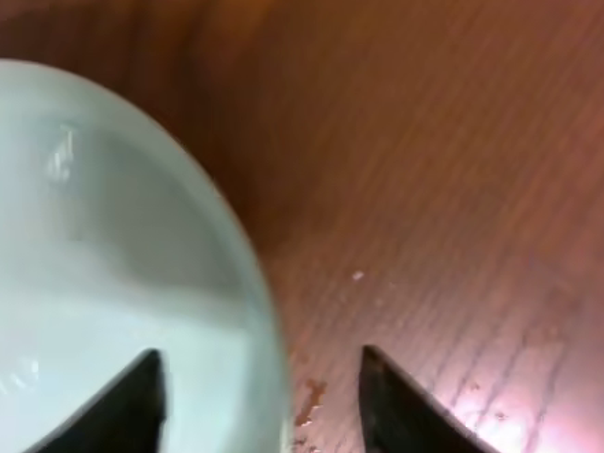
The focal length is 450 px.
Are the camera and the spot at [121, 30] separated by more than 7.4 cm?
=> Yes.
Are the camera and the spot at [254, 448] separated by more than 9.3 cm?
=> Yes.
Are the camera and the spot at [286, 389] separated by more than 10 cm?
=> Yes.
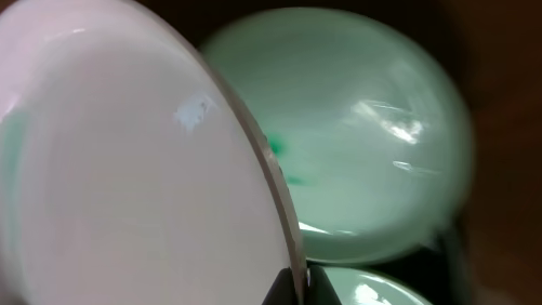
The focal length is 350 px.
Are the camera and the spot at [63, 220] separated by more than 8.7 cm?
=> Yes.
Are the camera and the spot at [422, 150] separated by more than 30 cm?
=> No.
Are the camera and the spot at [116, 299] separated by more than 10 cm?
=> Yes.
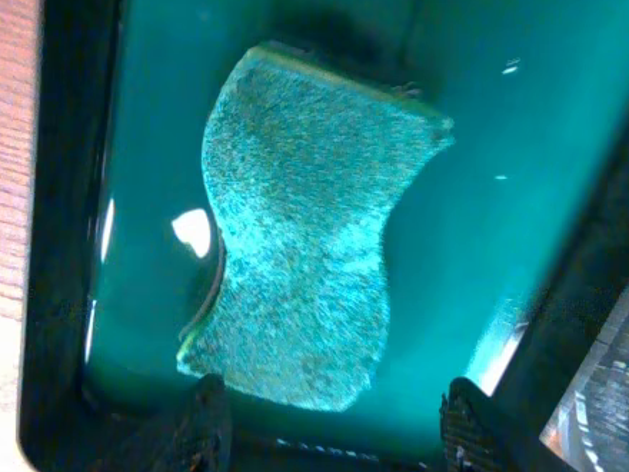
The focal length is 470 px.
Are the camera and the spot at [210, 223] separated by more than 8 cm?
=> Yes.
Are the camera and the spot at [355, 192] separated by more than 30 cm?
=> No.
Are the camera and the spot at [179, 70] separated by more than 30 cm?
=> No.
